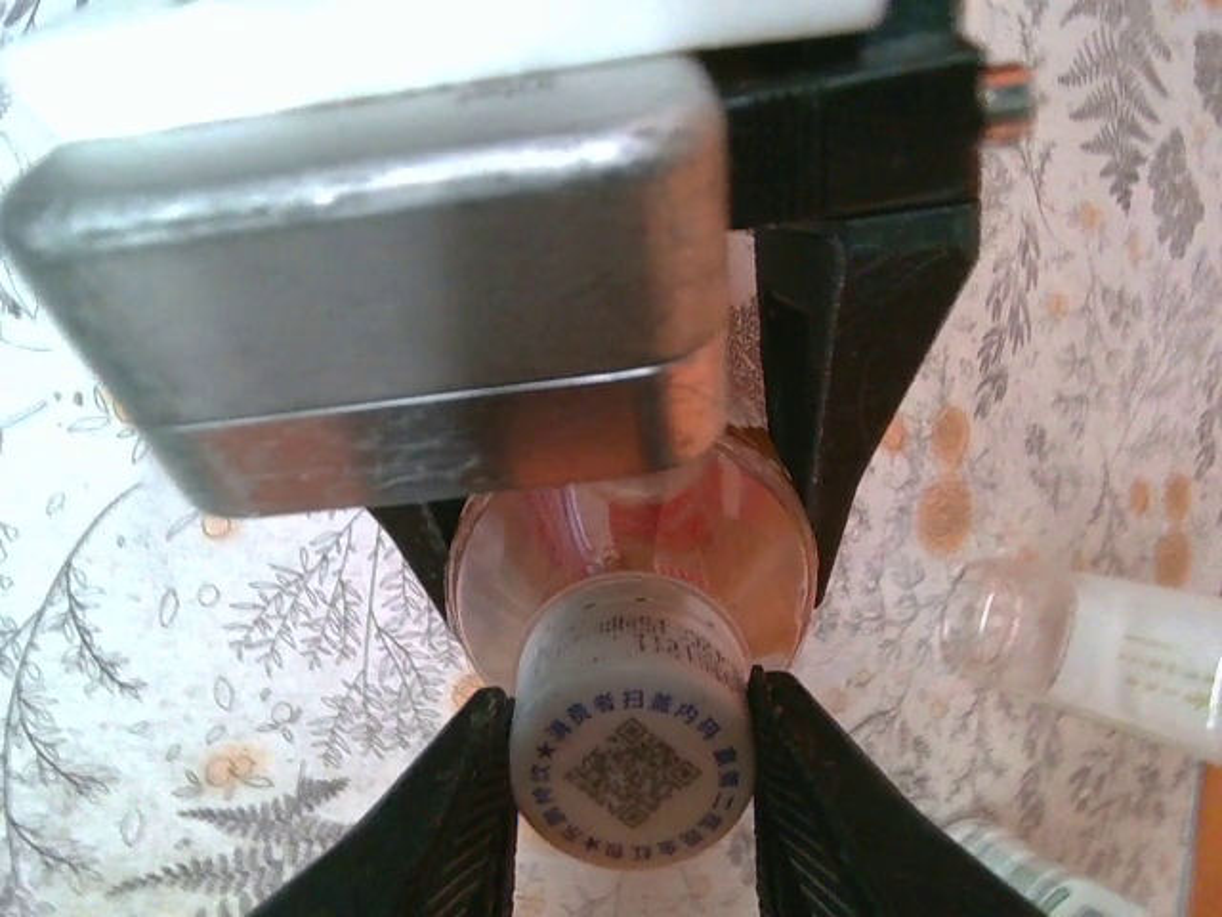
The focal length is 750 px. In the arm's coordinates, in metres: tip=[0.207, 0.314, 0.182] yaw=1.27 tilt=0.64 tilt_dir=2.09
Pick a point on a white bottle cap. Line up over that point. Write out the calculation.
White bottle cap: pixel (631, 736)
Spot straight below the gripper: (629, 714)
Offset right in the image ≈ -0.005 m
Offset up in the image ≈ 0.002 m
Image right, in the arm's axes = (cos(yaw), sin(yaw)) = (cos(1.27), sin(1.27)) = (0.296, 0.955)
Image up, in the arm's axes = (-sin(yaw), cos(yaw)) = (-0.955, 0.296)
Move = offset right · image right + offset up · image up = -0.005 · (0.296, 0.955) + 0.002 · (-0.955, 0.296) = (-0.003, -0.004) m
New position = tip + move = (0.207, 0.314) + (-0.003, -0.004) = (0.204, 0.310) m
Length of the move = √((-0.003)² + (-0.004)²) = 0.005 m
Lined up before moving (within 0.02 m)? 0.005 < 0.02, so yes
